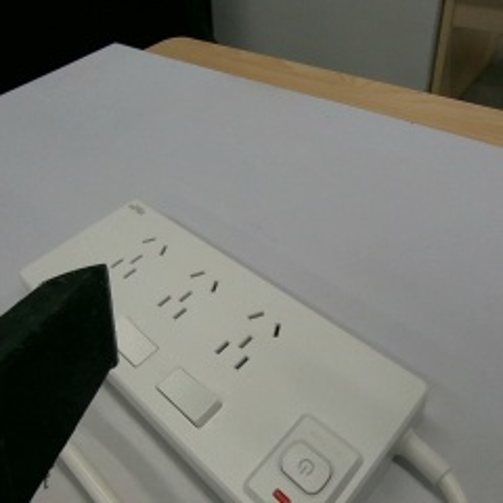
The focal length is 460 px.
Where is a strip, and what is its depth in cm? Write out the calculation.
Location: (231, 355)
Edges: (182, 456), (285, 293)
Size in the image = √((285 - 182)² + (456 - 293)²) = 193 px
Actual size ≈ 8.7 cm
Distance from the camera = focal length × actual size / size in the image = 460 × 8.7 / 193 = 20.7 cm
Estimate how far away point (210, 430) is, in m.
0.181
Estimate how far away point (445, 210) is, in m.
0.300
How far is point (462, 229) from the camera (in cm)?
28.6
